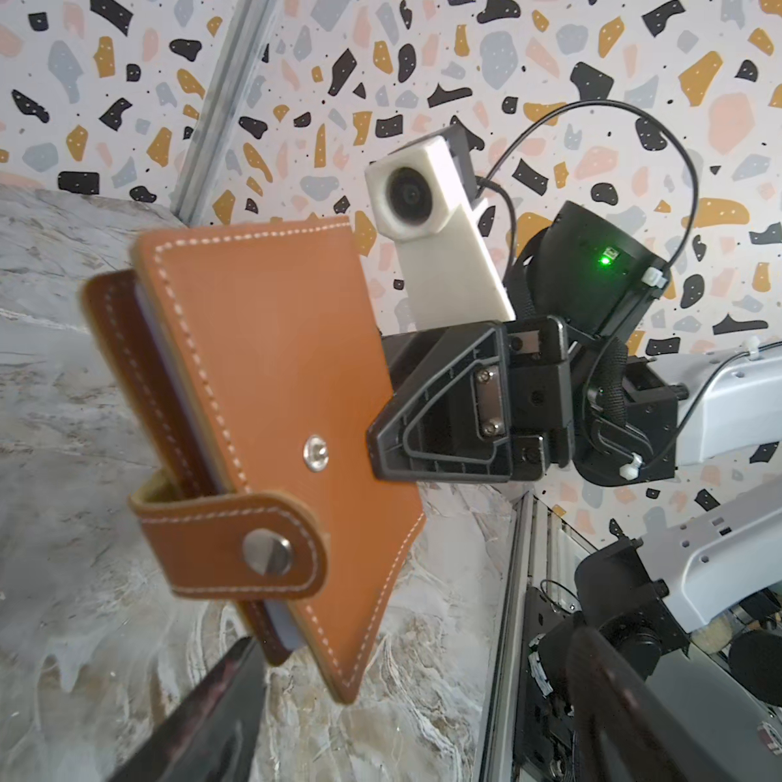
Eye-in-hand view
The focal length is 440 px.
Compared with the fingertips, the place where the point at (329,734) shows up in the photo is lower.
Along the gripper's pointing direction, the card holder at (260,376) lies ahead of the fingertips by 1.4 in.
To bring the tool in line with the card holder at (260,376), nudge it left.
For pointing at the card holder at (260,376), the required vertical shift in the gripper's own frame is up.
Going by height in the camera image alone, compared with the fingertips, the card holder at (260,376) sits higher.
